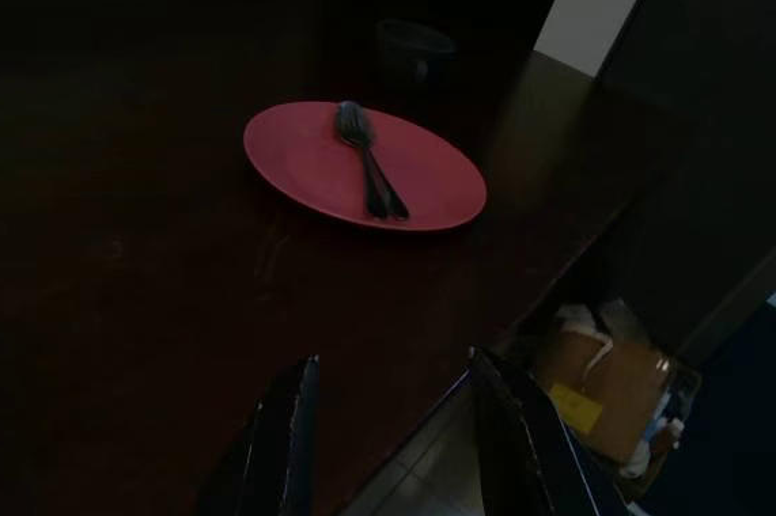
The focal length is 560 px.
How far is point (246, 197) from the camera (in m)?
0.422
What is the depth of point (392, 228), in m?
0.417
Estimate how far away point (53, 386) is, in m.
0.270
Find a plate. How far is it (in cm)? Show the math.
Pixel: (294, 147)
Opposite edges: (245, 132), (484, 201)
Apparent size = √((484 − 245)² + (201 − 132)²) = 249 px
Actual size ≈ 21.0 cm
Distance from the camera = focal length × actual size ÷ apparent size = 560 × 21.0 ÷ 249 = 47.2 cm
